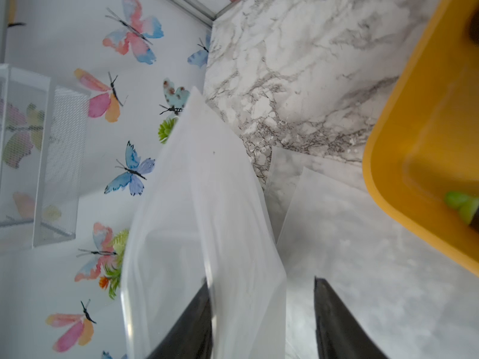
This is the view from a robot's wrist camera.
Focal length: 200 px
gripper left or right of the yellow tub at (x=458, y=135)?
Options: left | right
Answer: left
Would going 9 centimeters forward take the gripper's fingertips beyond the yellow tub at (x=458, y=135)?
Options: No | Yes
Answer: No
If the gripper has to reach the yellow tub at (x=458, y=135), which way should it move vertically in the image, up or down?
Options: down | up
Answer: up
